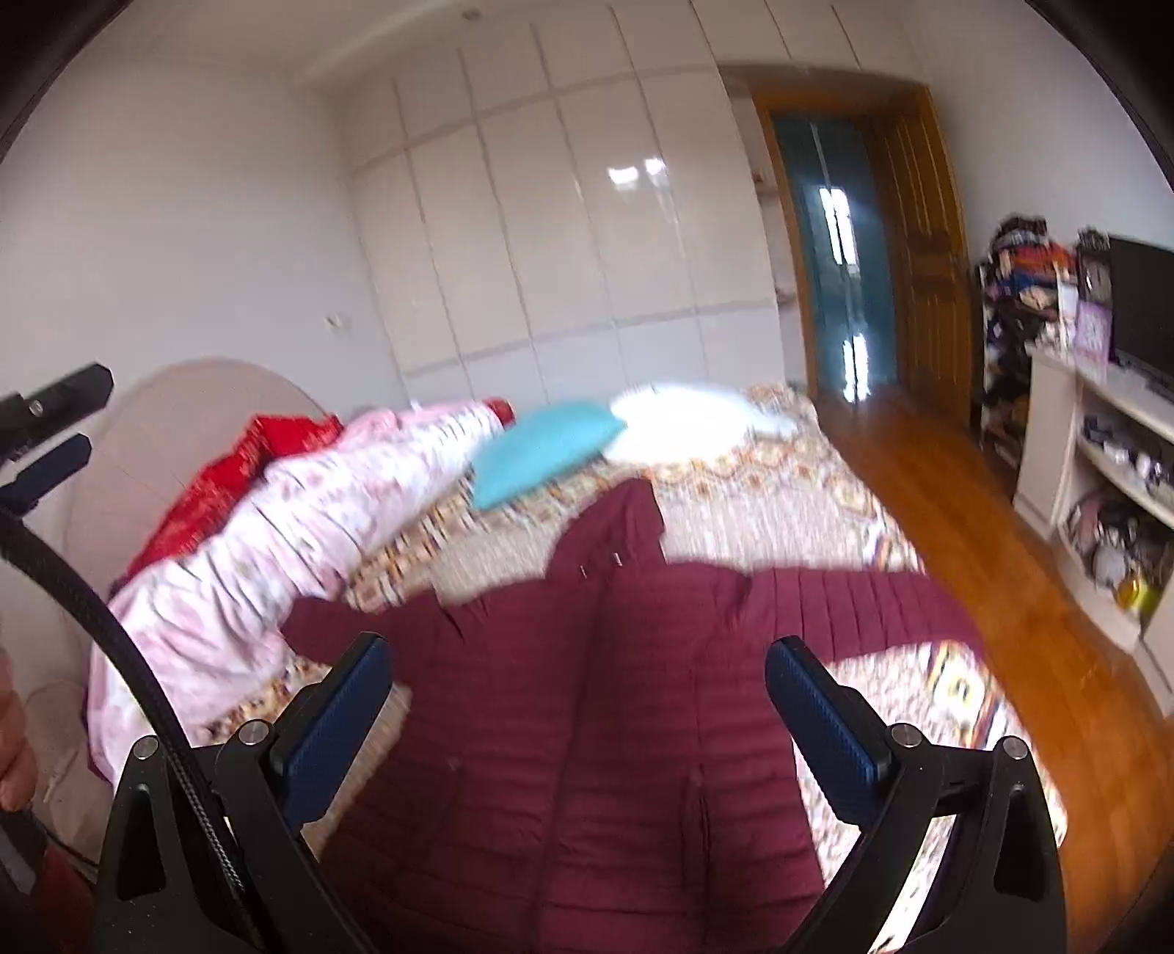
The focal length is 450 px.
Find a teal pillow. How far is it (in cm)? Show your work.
Location: (547, 448)
Edges: (473, 482), (612, 413)
Apparent span = sqrt((612 - 473)**2 + (482 - 413)**2) = 155 px
Real span ~ 39.2 cm
Depth = focal length * real span / apparent span = 450 * 39.2 / 155 = 113.8 cm
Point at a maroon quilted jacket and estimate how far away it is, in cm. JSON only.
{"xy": [573, 705], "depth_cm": 46.7}
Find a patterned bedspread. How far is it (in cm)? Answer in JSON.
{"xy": [771, 500], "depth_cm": 81.8}
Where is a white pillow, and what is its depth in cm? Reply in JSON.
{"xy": [690, 419], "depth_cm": 110.0}
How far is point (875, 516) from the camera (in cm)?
67.5
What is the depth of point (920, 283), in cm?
196.8
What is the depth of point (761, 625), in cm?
51.2
